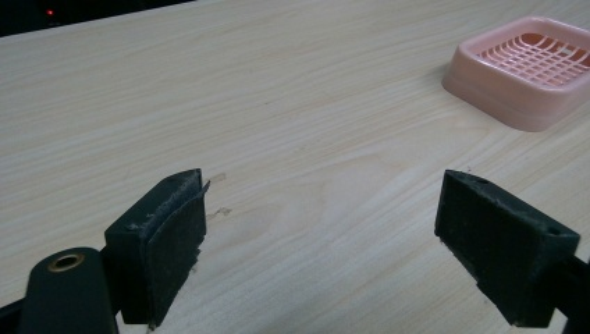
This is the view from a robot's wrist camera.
distance from camera to the point at 245,116?
[A] 13.3 centimeters [B] 23.5 centimeters
[B] 23.5 centimeters
What's the range from the camera to the point at 265,130?
[A] 10.4 centimeters [B] 22.4 centimeters [C] 48.3 centimeters
[B] 22.4 centimeters
Please determine whether the point at 450,81 is closer to the camera than the point at 372,57.
[A] Yes [B] No
[A] Yes
Which is closer to where the photo was taken from, the point at 223,91 or the point at 419,167?
[A] the point at 419,167 [B] the point at 223,91
[A] the point at 419,167
What distance separates the point at 419,167 from the point at 265,130?
[A] 19.7 centimeters [B] 11.1 centimeters
[B] 11.1 centimeters
For the log: distance between the point at 372,57 and the point at 554,152?
[A] 16.4 centimeters [B] 32.9 centimeters
[A] 16.4 centimeters
the depth at the point at 554,152?
[A] 20.6 centimeters [B] 13.2 centimeters
[A] 20.6 centimeters
Judging from the image, how far is the point at 223,91 from the point at 245,116?
[A] 1.2 centimeters [B] 7.1 centimeters [C] 2.2 centimeters [D] 4.0 centimeters
[D] 4.0 centimeters
